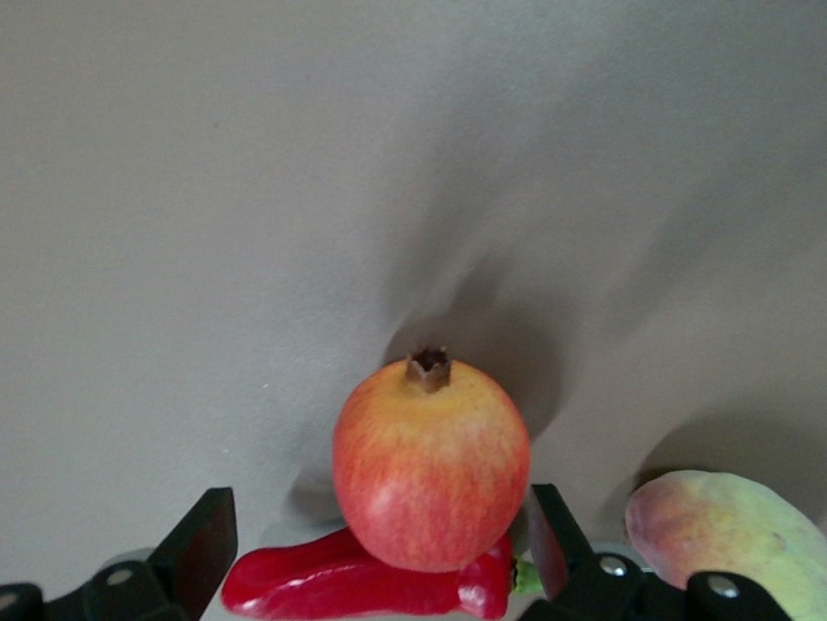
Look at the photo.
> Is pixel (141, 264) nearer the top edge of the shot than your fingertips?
Yep.
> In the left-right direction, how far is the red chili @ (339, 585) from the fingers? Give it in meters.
Left by 0.022 m.
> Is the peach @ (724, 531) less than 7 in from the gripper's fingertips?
Yep.
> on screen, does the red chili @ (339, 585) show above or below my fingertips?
Below.
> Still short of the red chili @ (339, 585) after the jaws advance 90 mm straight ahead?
Nope.
